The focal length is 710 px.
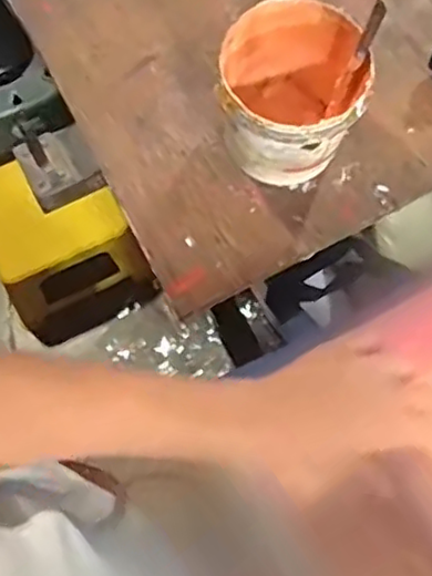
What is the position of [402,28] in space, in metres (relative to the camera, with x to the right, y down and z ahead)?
(0.195, -0.272, 0.713)

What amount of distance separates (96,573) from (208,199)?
1.092 ft

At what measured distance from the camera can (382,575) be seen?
529mm

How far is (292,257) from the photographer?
638 millimetres

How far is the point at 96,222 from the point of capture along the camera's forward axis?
4.298ft

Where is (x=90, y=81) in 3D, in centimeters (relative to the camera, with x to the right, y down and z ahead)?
(-12.2, -20.2, 67.0)

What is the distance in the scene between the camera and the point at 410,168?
2.217 feet

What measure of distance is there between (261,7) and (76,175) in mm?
238

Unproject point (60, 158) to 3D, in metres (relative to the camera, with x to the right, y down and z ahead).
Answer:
(-0.150, -0.126, 0.675)

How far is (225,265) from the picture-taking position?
629 millimetres

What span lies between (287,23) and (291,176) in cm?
13.6

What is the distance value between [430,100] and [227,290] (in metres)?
0.284

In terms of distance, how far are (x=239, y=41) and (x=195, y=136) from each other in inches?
4.64

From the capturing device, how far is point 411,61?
27.65 inches

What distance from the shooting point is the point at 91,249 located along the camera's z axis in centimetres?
130.9

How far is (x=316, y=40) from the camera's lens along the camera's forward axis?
624 mm

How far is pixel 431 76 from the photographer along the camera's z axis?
0.697 metres

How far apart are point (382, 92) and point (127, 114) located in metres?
0.254
